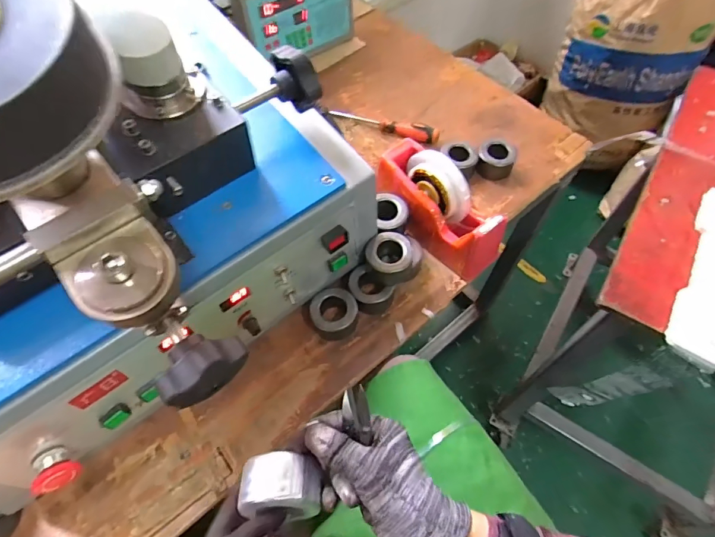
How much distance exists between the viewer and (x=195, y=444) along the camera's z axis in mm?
488

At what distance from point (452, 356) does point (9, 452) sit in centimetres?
98.6

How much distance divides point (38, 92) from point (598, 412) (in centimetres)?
131.3

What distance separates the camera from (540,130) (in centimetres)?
72.6

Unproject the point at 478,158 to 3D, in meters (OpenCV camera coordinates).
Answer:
(0.191, -0.174, 0.667)

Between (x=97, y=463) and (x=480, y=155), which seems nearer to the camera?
(x=97, y=463)

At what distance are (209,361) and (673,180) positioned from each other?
68.3 cm

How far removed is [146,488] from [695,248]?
2.450ft

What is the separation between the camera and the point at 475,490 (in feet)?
1.530

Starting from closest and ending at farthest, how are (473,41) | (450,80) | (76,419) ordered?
(76,419)
(450,80)
(473,41)

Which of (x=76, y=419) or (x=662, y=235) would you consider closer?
(x=76, y=419)

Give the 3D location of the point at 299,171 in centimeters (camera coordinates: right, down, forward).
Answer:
(-6.2, -10.3, 44.9)

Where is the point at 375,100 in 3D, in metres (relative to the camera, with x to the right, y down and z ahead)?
(0.033, -0.313, 0.783)

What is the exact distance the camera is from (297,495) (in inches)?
12.48

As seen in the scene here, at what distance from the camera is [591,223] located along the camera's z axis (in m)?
1.359

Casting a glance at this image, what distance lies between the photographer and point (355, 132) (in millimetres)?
740

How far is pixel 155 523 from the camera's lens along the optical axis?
0.452 m

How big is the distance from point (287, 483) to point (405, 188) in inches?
15.41

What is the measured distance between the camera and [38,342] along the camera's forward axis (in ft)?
1.201

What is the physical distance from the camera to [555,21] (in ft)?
4.481

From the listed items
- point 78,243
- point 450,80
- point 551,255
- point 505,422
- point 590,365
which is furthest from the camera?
point 551,255

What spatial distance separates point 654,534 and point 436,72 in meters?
1.080

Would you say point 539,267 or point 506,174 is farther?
point 539,267
